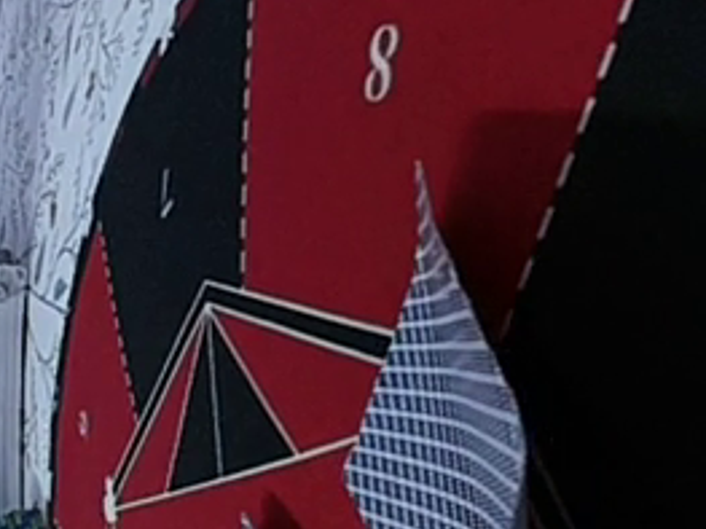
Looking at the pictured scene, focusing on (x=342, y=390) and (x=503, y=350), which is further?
(x=342, y=390)

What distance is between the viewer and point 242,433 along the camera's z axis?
20.0 cm

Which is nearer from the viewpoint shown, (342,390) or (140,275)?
(342,390)

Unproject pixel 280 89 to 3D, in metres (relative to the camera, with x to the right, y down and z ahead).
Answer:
(-0.016, -0.037, 0.196)

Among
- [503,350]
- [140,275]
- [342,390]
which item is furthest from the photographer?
[140,275]

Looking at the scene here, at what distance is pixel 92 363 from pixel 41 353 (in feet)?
0.38

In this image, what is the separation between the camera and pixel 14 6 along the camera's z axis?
652 mm

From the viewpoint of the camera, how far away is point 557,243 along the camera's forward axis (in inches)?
4.61

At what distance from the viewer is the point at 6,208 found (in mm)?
555

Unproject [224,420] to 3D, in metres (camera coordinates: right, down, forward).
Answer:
(-0.030, 0.036, 0.211)

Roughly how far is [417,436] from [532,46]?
0.194 feet

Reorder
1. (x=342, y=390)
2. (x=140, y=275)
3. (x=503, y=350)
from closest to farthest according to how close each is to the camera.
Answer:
(x=503, y=350) < (x=342, y=390) < (x=140, y=275)

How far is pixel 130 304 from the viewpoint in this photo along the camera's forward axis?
282 millimetres

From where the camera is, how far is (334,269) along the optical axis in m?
0.17

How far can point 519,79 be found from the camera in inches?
4.95

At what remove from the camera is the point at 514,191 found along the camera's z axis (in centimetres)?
12.6

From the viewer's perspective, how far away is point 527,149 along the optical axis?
12.3 cm

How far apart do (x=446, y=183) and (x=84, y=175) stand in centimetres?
26.0

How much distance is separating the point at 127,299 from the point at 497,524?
19.5 centimetres

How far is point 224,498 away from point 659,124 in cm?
14.4

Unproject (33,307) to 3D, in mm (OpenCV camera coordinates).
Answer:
(-163, 24, 449)

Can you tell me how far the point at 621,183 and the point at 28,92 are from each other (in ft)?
1.60
